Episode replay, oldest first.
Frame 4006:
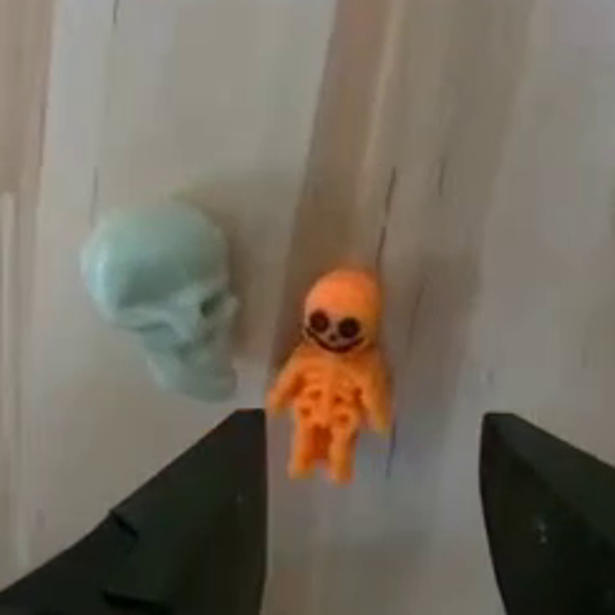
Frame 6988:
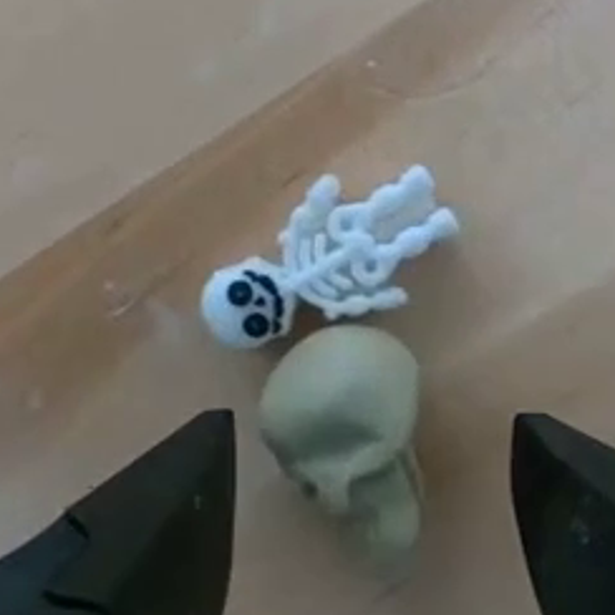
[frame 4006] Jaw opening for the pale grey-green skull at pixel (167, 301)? About 21mm
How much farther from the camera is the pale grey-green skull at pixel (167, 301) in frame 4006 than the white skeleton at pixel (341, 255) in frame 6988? 21mm
